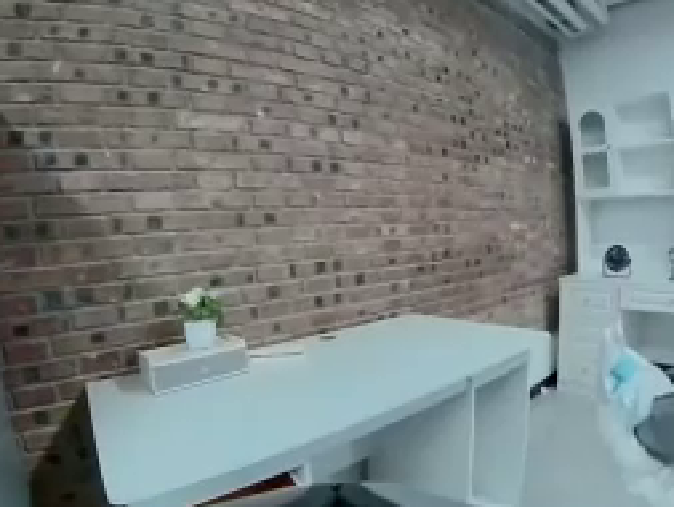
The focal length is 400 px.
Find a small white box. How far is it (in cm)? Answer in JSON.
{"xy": [174, 366], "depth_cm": 85.6}
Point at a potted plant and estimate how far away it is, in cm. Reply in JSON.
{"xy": [198, 310], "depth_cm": 93.7}
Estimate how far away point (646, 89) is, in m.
2.175
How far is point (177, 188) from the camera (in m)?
1.063
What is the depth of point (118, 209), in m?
0.971
